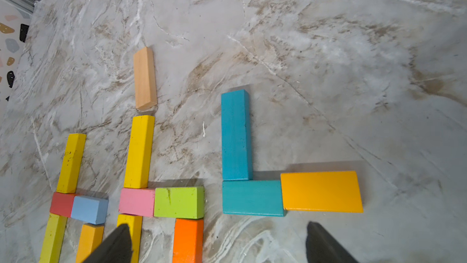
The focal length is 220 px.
Is my end effector aligned on the short amber block located at (321, 191) inside 5 cm? True or false? -> false
If the gripper moves 13 cm in the direction it points, is it still short of the short amber block located at (321, 191), or not? True or false? -> false
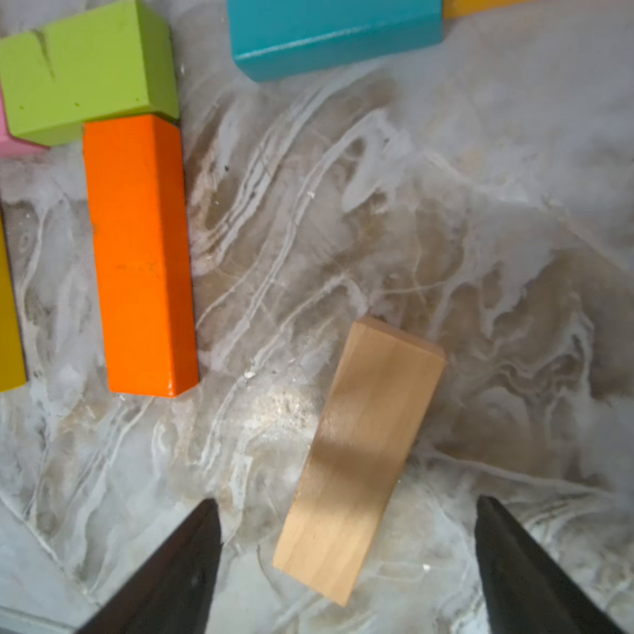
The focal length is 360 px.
If the gripper moves 4 cm in the direction it points, is it still short of the plain wooden block located at (360, 460), or not? True or false? -> false
